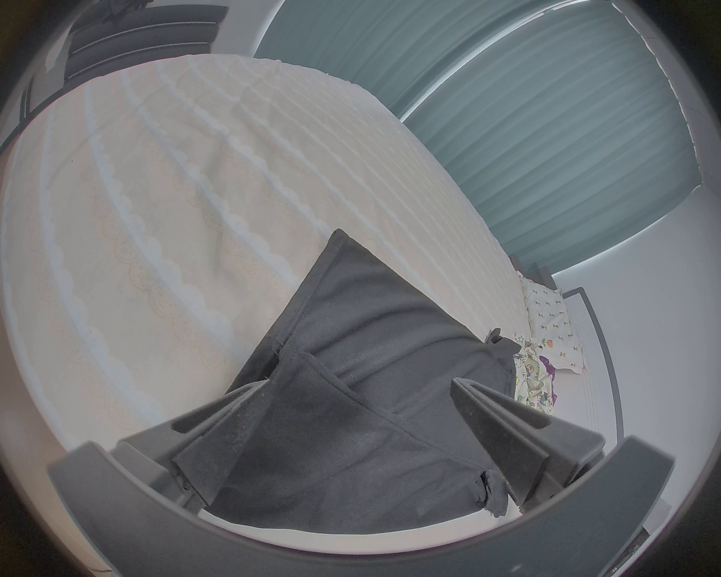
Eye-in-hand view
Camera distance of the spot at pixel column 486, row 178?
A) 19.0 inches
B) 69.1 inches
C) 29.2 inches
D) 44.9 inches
D

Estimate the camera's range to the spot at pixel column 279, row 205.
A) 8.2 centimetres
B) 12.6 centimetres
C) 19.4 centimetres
C

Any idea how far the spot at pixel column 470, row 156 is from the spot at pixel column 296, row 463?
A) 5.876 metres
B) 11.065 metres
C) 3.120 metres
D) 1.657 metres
D

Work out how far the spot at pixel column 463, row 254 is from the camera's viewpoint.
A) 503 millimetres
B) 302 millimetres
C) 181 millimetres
A

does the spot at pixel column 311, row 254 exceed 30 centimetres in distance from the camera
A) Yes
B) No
B

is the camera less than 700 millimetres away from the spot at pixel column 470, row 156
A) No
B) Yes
A

